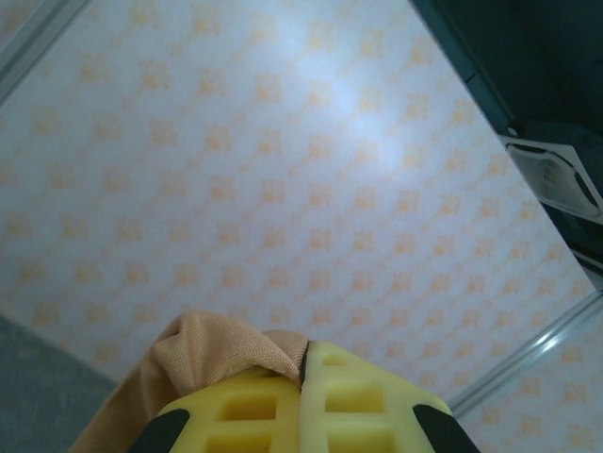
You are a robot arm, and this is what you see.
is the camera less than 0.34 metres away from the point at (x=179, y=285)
Nope.
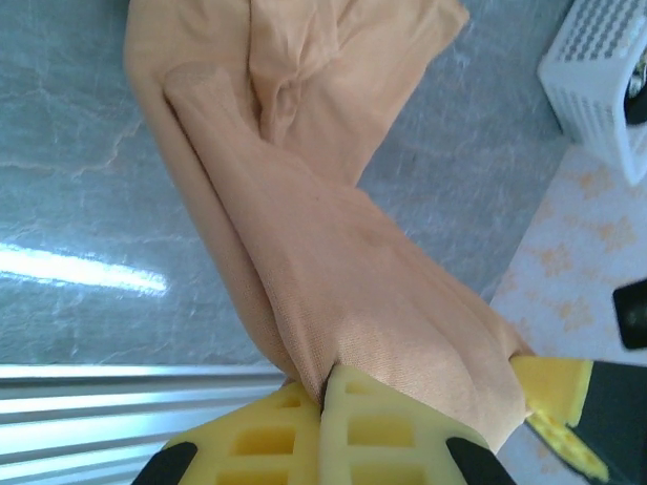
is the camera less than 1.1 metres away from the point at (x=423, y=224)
Yep.
